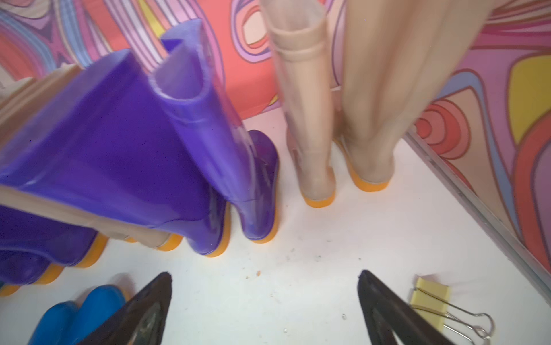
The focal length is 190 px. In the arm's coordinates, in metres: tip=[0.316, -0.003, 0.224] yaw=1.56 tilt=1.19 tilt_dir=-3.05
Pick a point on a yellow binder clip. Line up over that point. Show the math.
Yellow binder clip: at (432, 296)
Going straight down, the gripper lands at: (305, 325)
Gap right in the picture ≈ 0.152 m
Gap up in the picture ≈ 0.024 m
Picture right, in the arm's axes = (cos(yaw), sin(yaw)) = (cos(1.56), sin(1.56)) = (0.011, 1.000)
Picture up, in the arm's axes = (-sin(yaw), cos(yaw)) = (-1.000, 0.011)
Move = gap right × picture right + gap up × picture up = 0.152 × (0.011, 1.000) + 0.024 × (-1.000, 0.011) = (-0.022, 0.152) m
Target = tip + move = (0.316, -0.003) + (-0.022, 0.152) = (0.294, 0.149) m
Distance to move = √((-0.022)² + 0.152²) = 0.154 m
Lined up to begin with (within 0.02 m)? 0.154 ≥ 0.02, so no
